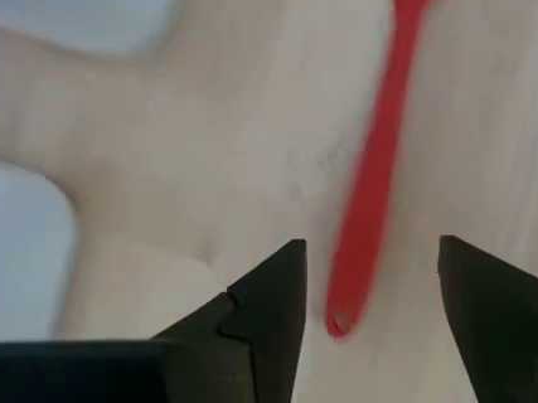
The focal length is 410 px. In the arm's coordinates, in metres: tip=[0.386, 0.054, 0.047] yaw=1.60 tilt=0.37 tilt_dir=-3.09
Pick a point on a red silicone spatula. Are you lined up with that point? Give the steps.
Red silicone spatula: at (362, 228)
Where the gripper would land: (358, 230)
Offset right in the image ≈ 0.002 m
Offset up in the image ≈ 0.001 m
Image right, in the arm's axes = (cos(yaw), sin(yaw)) = (cos(1.60), sin(1.60)) = (-0.029, 1.000)
Image up, in the arm's axes = (-sin(yaw), cos(yaw)) = (-1.000, -0.029)
Move = offset right × image right + offset up × image up = 0.002 × (-0.029, 1.000) + 0.001 × (-1.000, -0.029) = (-0.001, 0.002) m
New position = tip + move = (0.386, 0.054) + (-0.001, 0.002) = (0.385, 0.056) m
Length of the move = √((-0.001)² + 0.002²) = 0.002 m
Lined up (within 0.02 m)? 0.002 < 0.02, so yes
